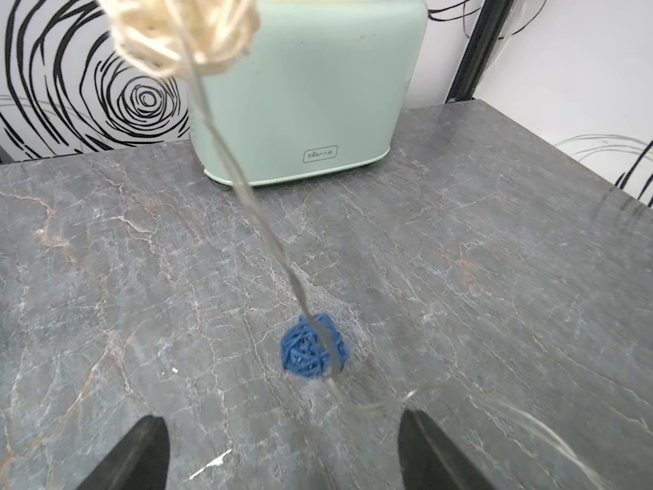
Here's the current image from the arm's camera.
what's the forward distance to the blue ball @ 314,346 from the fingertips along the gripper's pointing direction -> 0.130 meters
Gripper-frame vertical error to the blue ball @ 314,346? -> Down by 0.096 meters
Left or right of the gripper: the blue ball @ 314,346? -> Right
